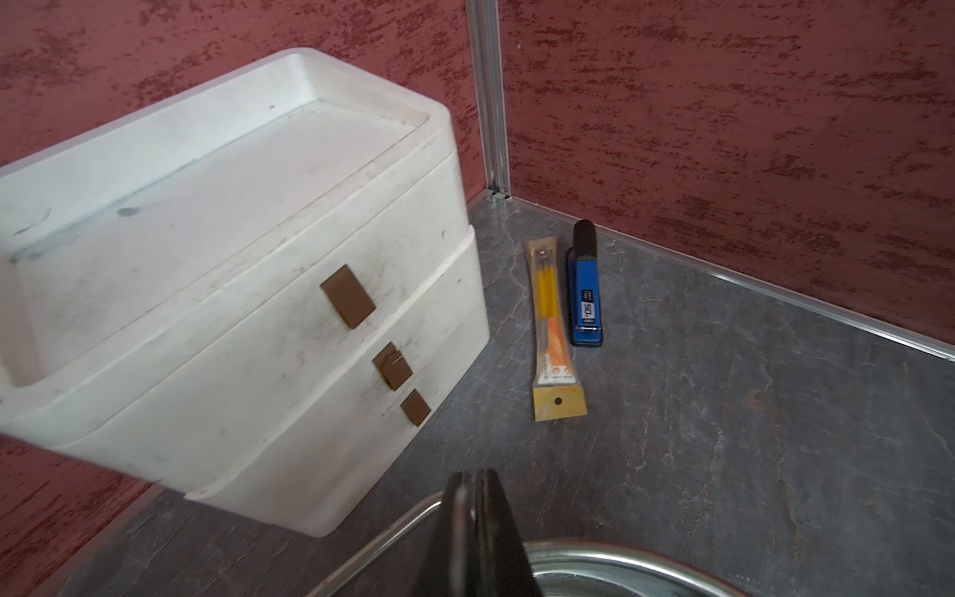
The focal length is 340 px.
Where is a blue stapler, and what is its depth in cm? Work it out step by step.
Position in the image: (582, 255)
Opposite edges: (579, 221), (586, 345)
Apparent size = √((586 − 579)² + (345 − 221)²) = 124 px
Real size ≈ 15.2 cm
Depth = focal length × real size / apparent size = 340 × 15.2 / 124 = 41.7 cm
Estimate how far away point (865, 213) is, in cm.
36.2
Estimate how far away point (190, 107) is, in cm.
25.8
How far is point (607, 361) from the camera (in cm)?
37.8
